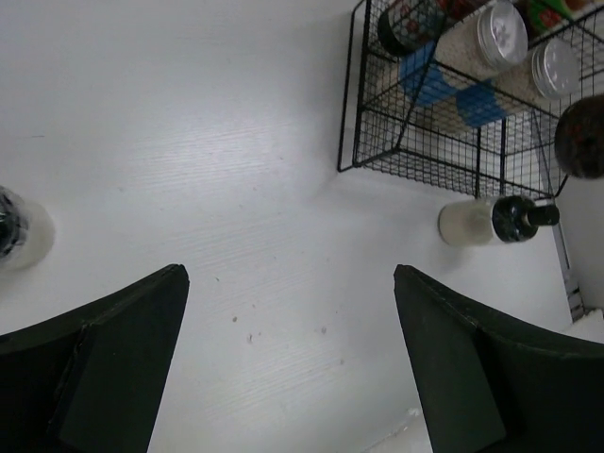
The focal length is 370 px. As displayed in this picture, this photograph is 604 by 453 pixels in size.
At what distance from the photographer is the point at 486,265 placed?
1.832 feet

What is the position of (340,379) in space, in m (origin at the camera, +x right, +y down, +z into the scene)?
(0.042, 0.177, 0.441)

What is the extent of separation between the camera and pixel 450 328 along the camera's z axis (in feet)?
0.30

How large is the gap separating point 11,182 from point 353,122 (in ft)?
1.21

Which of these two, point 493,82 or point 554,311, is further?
point 554,311

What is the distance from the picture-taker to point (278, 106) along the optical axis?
43.2 centimetres

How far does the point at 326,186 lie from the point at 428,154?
0.561ft

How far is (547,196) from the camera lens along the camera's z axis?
1.581ft

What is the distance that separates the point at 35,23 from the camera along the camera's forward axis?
0.34m

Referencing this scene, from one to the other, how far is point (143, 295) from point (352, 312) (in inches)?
14.60

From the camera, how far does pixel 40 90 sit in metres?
0.33

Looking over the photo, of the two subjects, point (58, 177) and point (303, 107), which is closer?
point (58, 177)

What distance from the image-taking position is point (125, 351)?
97 mm

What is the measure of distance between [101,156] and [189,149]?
3.26 inches

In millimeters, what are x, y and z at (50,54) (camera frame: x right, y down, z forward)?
(-235, -164, 338)

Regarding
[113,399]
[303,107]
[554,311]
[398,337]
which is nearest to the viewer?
[113,399]

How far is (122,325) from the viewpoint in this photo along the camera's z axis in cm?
9.5

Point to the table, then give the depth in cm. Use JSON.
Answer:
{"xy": [190, 142], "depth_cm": 38.7}
